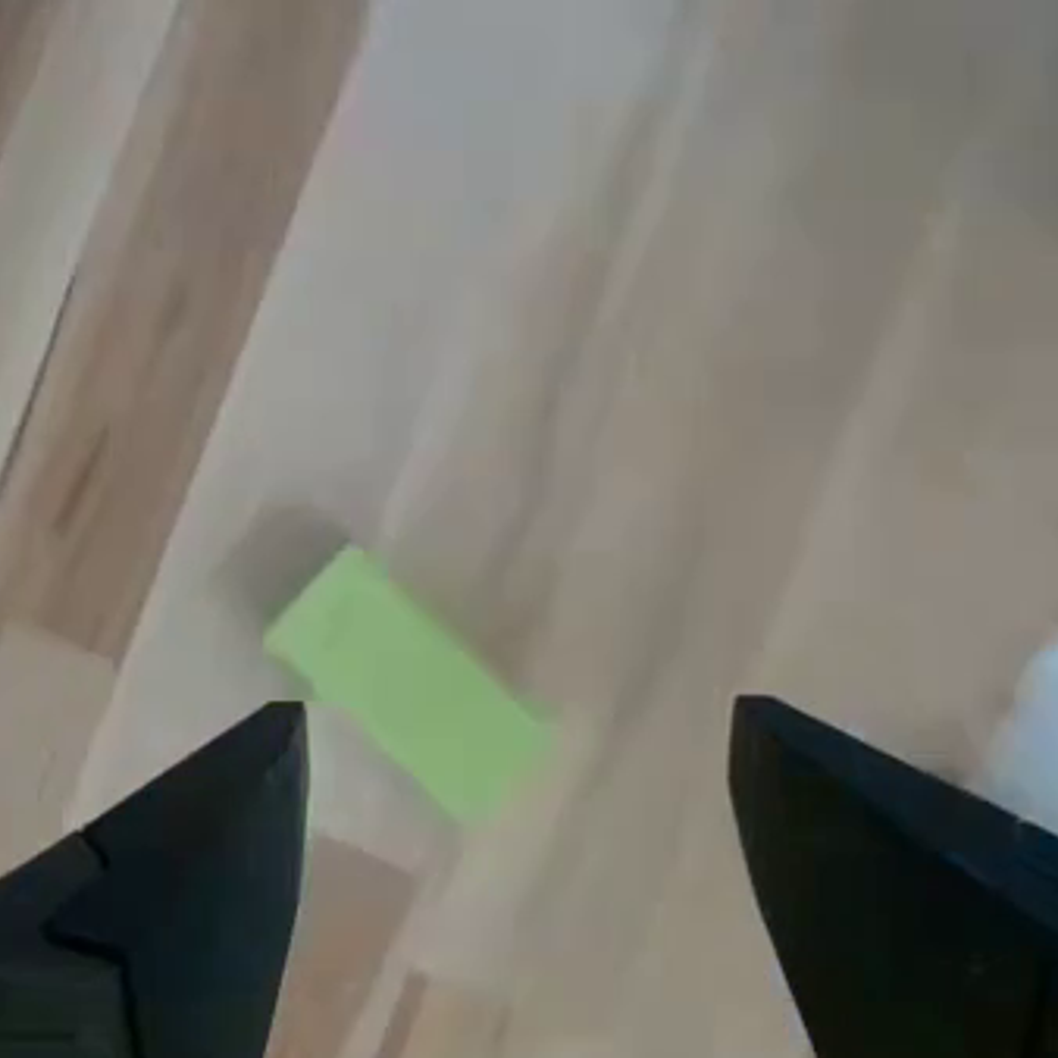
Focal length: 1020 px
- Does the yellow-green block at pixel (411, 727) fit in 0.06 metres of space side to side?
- Yes
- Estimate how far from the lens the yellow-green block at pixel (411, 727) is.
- The yellow-green block at pixel (411, 727) lies at roughly 221 millimetres from the camera.
